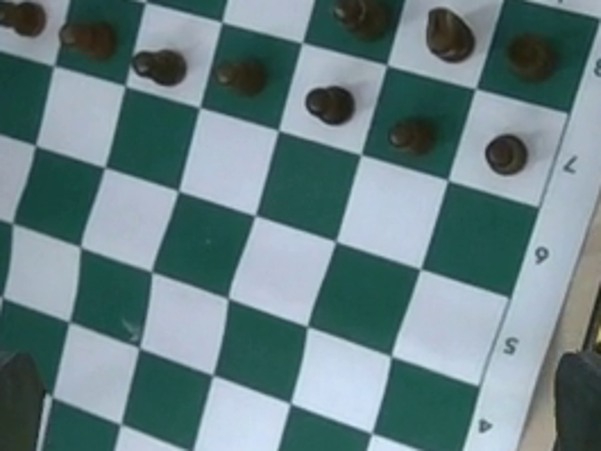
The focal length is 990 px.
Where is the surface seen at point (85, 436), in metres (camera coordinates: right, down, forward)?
(-0.099, 0.097, 0.450)

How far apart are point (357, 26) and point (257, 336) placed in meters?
0.137

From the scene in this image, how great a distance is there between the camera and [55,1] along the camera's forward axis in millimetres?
444

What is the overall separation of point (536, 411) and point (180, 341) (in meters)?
0.154

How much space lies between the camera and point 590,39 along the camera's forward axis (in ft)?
1.216

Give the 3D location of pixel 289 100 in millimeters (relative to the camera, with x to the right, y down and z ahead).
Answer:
(-5, -51, 411)

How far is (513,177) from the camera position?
1.256ft

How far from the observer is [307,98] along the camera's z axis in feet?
1.263

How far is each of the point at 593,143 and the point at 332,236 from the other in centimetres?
10.9

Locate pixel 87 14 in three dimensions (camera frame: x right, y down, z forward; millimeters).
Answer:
(-94, -92, 439)

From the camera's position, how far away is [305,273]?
0.411 m

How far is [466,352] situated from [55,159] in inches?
7.94

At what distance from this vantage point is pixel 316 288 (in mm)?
410

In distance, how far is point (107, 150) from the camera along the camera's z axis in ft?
1.441

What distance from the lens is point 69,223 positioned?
0.445m

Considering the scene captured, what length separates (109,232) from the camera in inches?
17.28

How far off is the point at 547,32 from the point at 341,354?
15.1cm
